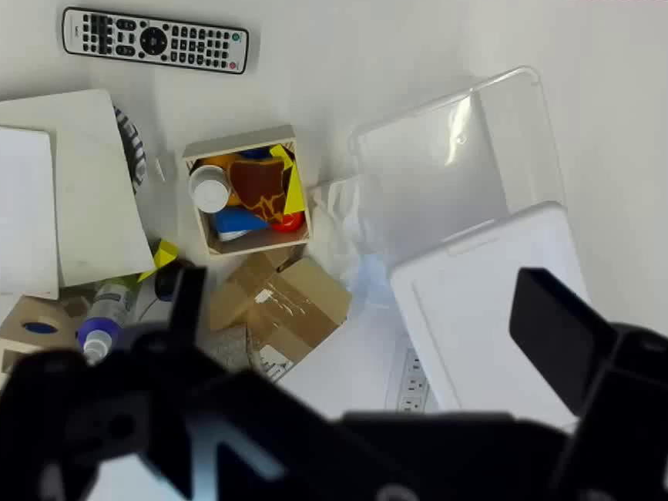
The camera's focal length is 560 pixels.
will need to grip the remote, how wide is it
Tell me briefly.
About 47 mm across.

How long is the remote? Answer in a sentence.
It comes to about 204 mm.

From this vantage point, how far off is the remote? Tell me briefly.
626 mm from the camera.

